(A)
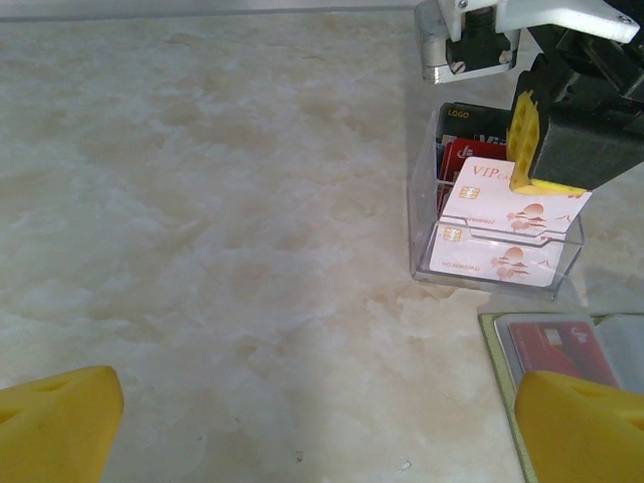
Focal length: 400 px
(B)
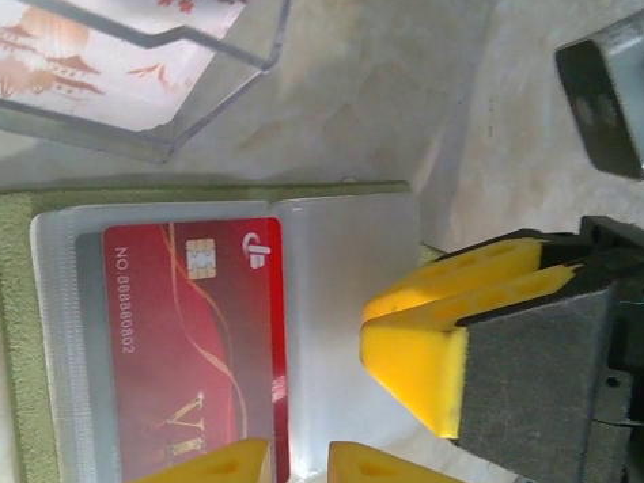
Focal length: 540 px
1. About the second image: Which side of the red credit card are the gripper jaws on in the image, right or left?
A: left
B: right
B
